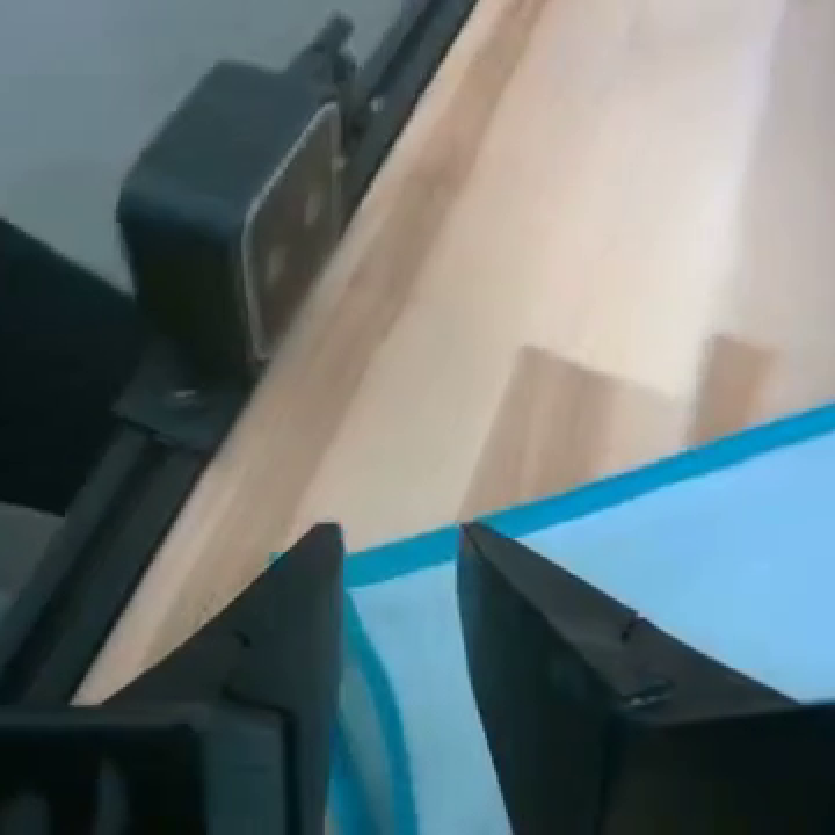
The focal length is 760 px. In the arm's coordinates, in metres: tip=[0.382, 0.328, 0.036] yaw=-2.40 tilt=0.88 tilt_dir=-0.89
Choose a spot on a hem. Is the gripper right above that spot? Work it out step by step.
Hem: pixel (383, 696)
Where the gripper would land: (364, 632)
Gap right in the image ≈ 0.004 m
Gap up in the image ≈ -0.012 m
Image right, in the arm's axes = (cos(yaw), sin(yaw)) = (cos(-2.40), sin(-2.40)) = (-0.737, -0.675)
Image up, in the arm's axes = (-sin(yaw), cos(yaw)) = (0.675, -0.737)
Move = gap right × image right + gap up × image up = 0.004 × (-0.737, -0.675) + (-0.012) × (0.675, -0.737) = (-0.011, 0.006) m
New position = tip + move = (0.382, 0.328) + (-0.011, 0.006) = (0.371, 0.334) m
Distance to move = √((-0.011)² + 0.006²) = 0.013 m
Lined up (within 0.02 m)? 0.013 < 0.02, so yes
